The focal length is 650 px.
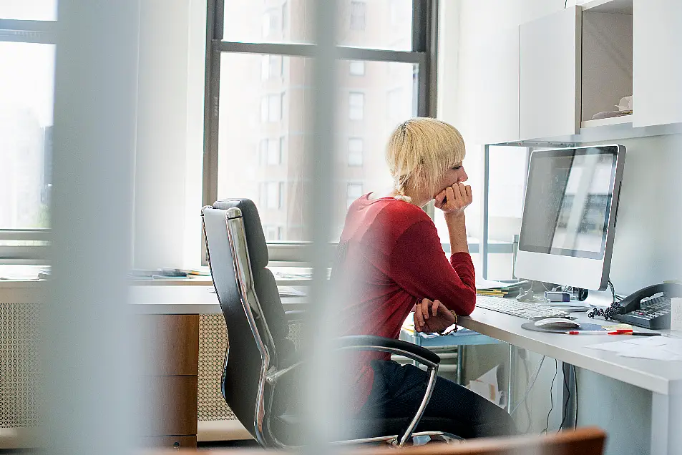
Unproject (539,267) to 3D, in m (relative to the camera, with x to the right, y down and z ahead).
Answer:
(0.62, 0.13, 2.01)

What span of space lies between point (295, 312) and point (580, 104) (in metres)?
1.84

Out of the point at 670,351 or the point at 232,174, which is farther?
the point at 670,351

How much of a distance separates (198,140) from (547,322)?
120cm

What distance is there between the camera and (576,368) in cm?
232

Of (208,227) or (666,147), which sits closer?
(208,227)

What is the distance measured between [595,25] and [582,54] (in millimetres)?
98

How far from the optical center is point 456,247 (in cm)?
178

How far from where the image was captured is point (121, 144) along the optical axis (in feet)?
0.73

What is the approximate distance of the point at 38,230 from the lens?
22 cm

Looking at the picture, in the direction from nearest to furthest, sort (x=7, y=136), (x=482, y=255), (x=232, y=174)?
1. (x=7, y=136)
2. (x=232, y=174)
3. (x=482, y=255)

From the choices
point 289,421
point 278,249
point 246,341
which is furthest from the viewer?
point 246,341

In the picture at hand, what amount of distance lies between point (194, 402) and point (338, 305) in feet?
5.50

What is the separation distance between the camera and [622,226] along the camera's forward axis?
2129 mm

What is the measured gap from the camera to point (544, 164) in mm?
2045

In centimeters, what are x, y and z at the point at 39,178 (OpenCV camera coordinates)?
(-10, -2, 22)

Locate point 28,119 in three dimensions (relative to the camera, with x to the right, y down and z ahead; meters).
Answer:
(-0.11, -0.04, 0.22)

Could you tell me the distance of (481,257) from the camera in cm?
245

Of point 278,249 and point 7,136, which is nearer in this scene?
point 7,136

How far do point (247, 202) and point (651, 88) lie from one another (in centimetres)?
108

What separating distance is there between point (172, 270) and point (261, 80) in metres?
0.08

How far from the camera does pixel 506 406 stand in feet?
8.34

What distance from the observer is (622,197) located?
213 centimetres
